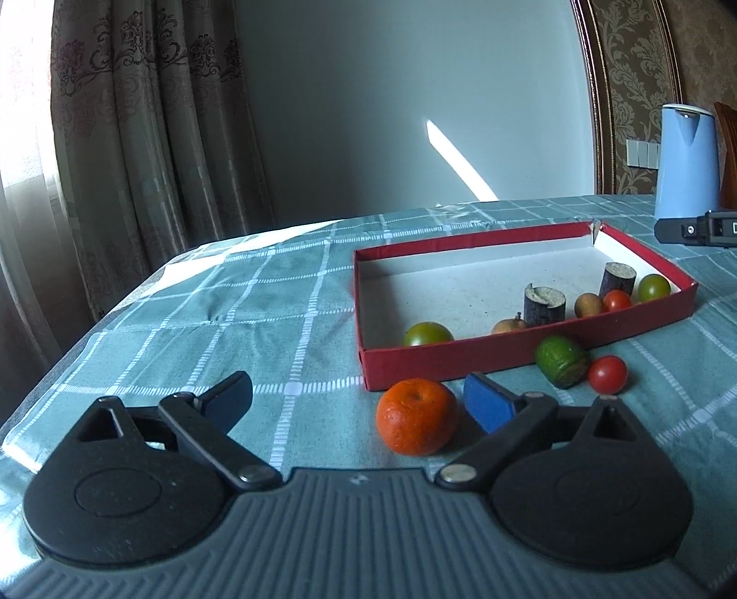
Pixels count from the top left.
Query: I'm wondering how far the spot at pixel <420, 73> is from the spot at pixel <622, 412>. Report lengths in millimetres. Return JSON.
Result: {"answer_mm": 1211}
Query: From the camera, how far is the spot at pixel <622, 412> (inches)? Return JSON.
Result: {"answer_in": 2.9}
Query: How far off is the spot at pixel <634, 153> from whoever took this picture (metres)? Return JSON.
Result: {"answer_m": 0.795}
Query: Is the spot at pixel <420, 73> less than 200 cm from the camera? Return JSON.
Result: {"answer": true}
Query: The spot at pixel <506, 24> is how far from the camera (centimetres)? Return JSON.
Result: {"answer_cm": 81.5}
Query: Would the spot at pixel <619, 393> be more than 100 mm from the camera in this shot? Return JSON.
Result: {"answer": true}
